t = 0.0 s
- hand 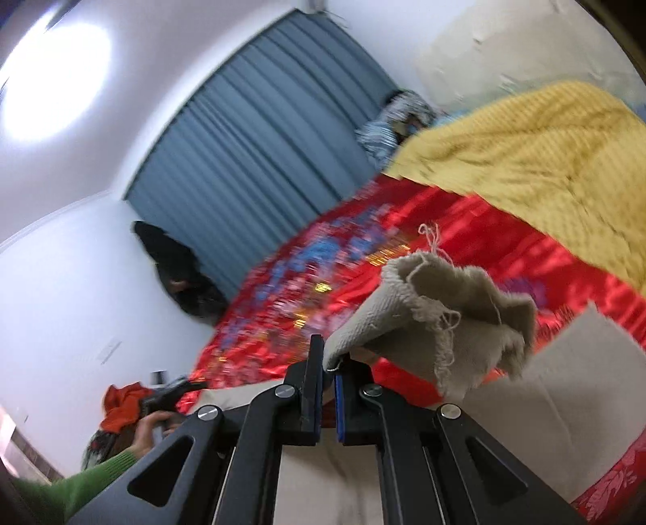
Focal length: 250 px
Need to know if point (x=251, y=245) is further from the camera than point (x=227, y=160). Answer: yes
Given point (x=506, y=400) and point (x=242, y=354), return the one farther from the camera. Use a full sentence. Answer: Between point (x=506, y=400) and point (x=242, y=354), the object deeper in the scene is point (x=242, y=354).
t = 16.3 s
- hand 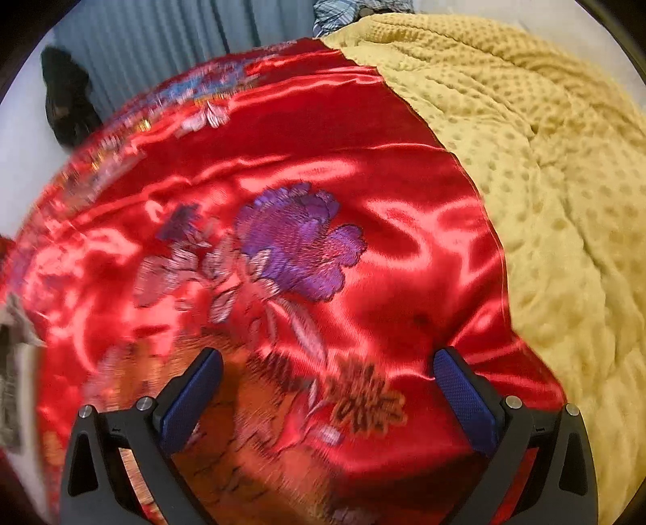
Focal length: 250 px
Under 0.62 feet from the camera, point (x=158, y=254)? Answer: yes
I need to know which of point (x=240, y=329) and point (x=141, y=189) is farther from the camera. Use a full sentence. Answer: Of point (x=240, y=329) and point (x=141, y=189), the one farther from the camera is point (x=141, y=189).
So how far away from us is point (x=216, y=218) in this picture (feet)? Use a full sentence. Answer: The z-distance from the camera to point (x=216, y=218) is 0.5 feet.
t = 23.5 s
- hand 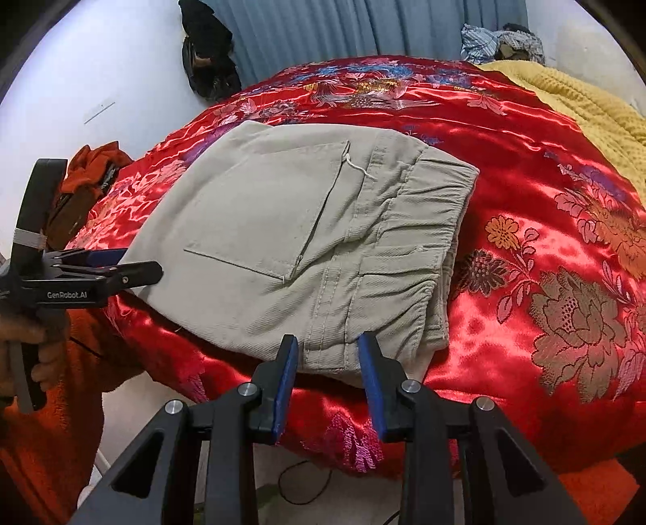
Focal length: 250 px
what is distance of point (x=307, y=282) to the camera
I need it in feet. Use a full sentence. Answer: Seen from the camera, point (x=307, y=282) lies at a depth of 0.5 feet.
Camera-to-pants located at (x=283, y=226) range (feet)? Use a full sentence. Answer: The scene depth at the pants located at (x=283, y=226) is 0.5 feet.
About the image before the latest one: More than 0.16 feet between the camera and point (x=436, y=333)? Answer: yes
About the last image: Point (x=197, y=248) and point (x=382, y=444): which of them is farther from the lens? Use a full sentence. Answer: Of point (x=197, y=248) and point (x=382, y=444), the one sitting further away is point (x=197, y=248).
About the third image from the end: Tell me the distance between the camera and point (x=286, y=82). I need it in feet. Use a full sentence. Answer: Point (x=286, y=82) appears at a camera distance of 5.4 feet.
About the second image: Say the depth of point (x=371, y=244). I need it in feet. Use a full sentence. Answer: Point (x=371, y=244) sits 0.4 feet from the camera.
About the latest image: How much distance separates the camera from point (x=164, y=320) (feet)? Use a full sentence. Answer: Looking through the camera, point (x=164, y=320) is about 0.5 feet away.
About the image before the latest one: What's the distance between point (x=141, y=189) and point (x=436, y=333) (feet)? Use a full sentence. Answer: From point (x=141, y=189) to point (x=436, y=333) it is 1.0 feet.
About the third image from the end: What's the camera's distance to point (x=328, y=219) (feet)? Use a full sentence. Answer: Measured from the camera, point (x=328, y=219) is 4.8 feet away.
